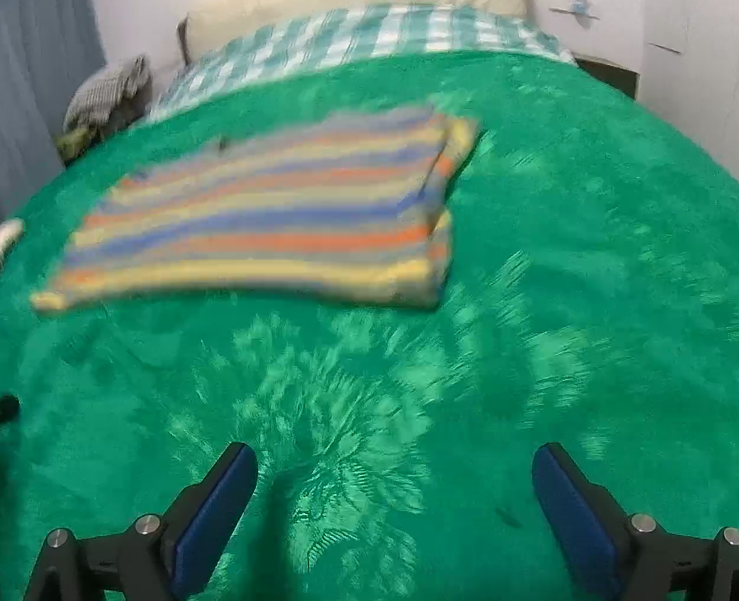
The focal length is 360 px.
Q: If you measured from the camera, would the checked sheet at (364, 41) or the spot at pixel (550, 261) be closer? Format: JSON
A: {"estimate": "spot at pixel (550, 261)"}
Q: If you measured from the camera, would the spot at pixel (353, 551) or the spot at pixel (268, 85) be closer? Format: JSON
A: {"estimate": "spot at pixel (353, 551)"}
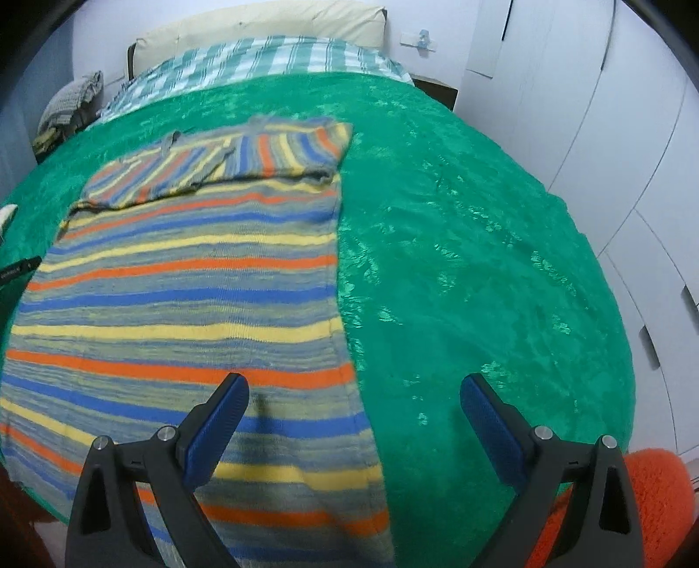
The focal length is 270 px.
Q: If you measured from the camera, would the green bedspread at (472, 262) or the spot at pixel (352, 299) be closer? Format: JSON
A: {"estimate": "spot at pixel (352, 299)"}
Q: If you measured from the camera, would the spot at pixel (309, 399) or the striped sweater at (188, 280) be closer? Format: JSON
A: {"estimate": "spot at pixel (309, 399)"}
